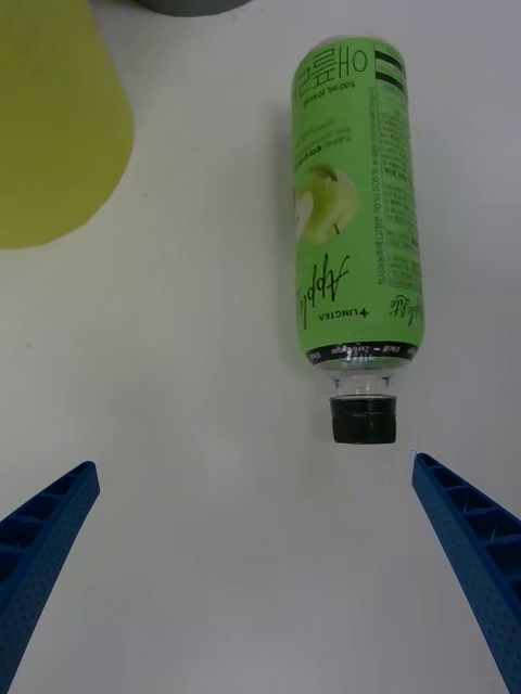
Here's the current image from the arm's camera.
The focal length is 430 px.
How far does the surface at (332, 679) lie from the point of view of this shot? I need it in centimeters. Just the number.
21.6
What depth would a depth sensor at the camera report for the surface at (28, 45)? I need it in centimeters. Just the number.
18.2
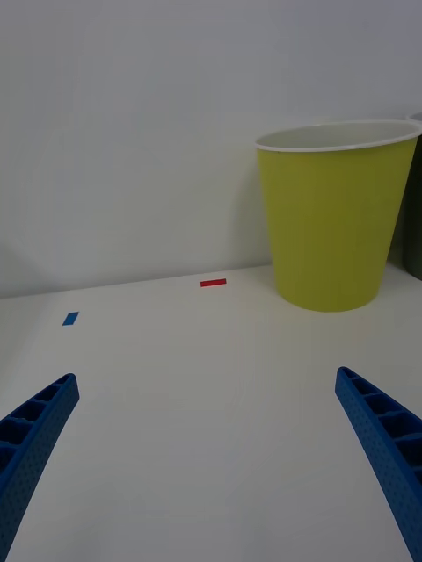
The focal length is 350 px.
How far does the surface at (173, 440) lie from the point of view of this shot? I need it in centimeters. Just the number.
34.2
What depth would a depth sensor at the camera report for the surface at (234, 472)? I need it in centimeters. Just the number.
30.6
